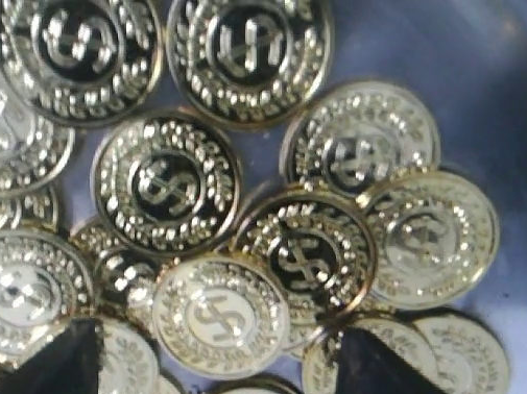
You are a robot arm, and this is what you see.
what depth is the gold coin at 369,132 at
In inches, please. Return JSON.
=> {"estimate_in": 4.5}
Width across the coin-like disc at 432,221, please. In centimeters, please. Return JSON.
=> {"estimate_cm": 2.7}
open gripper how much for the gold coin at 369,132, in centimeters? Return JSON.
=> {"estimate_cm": 2.3}
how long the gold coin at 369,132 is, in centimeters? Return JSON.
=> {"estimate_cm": 3.3}
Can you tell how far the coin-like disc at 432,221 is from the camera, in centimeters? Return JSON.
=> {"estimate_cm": 11.9}
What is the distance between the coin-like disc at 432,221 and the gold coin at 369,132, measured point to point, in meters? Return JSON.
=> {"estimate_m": 0.026}
